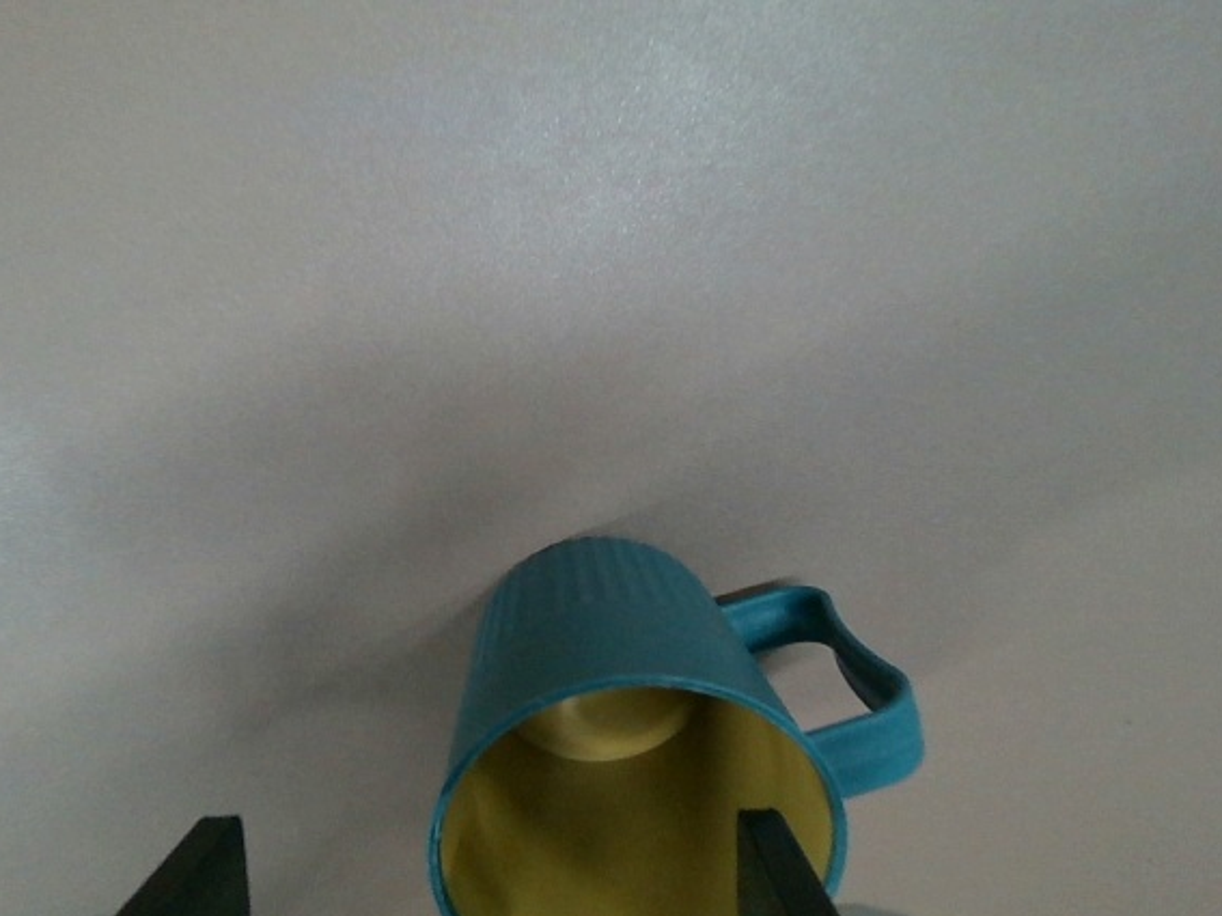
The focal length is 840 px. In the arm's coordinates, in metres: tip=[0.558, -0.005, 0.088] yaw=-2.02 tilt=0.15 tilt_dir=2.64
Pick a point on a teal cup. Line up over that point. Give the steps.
Teal cup: at (623, 720)
Going straight down, the gripper lands at: (513, 642)
Gap right in the picture ≈ 0.034 m
Gap up in the picture ≈ -0.026 m
Picture right, in the arm's axes = (cos(yaw), sin(yaw)) = (cos(-2.02), sin(-2.02)) = (-0.434, -0.901)
Picture up, in the arm's axes = (-sin(yaw), cos(yaw)) = (0.901, -0.434)
Move = gap right * picture right + gap up * picture up = 0.034 * (-0.434, -0.901) + (-0.026) * (0.901, -0.434) = (-0.038, -0.019) m
Goal = tip + move = (0.558, -0.005) + (-0.038, -0.019) = (0.520, -0.024) m
Length of the move = sqrt((-0.038)^2 + (-0.019)^2) = 0.042 m
Already lined up (within 0.02 m)? 0.042 >= 0.02, so no
